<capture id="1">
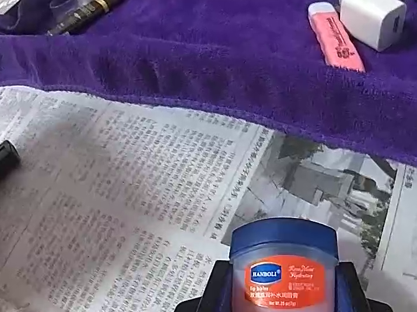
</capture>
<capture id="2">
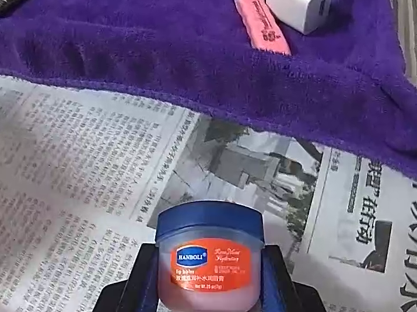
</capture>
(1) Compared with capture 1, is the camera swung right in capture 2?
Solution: yes
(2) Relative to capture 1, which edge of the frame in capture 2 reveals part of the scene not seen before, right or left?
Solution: right
